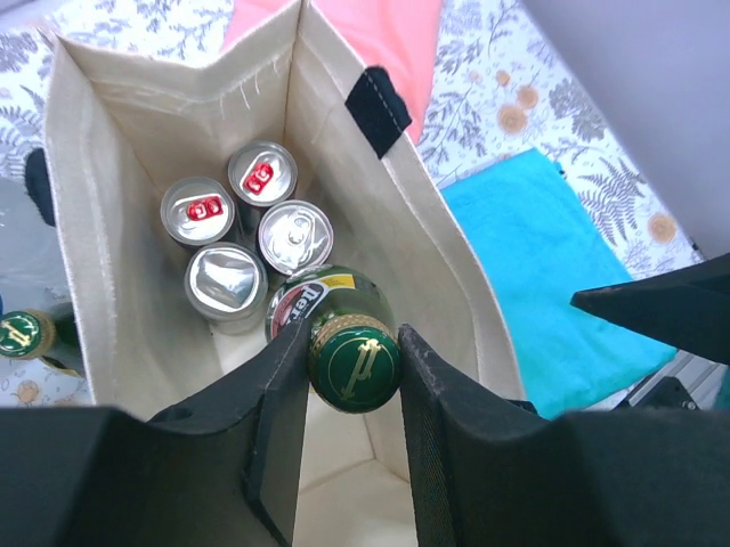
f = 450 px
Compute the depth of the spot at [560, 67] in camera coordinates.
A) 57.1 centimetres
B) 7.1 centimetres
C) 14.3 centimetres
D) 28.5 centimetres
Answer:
A)
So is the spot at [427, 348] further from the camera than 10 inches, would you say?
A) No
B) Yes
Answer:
A)
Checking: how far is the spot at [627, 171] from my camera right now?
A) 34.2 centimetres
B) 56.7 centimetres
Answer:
B)
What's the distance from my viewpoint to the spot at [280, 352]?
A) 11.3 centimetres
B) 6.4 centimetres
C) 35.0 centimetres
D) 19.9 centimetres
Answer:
A)
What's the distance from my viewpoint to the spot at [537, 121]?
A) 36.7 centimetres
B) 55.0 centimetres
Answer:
B)
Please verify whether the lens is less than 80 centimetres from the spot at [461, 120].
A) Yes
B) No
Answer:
A)
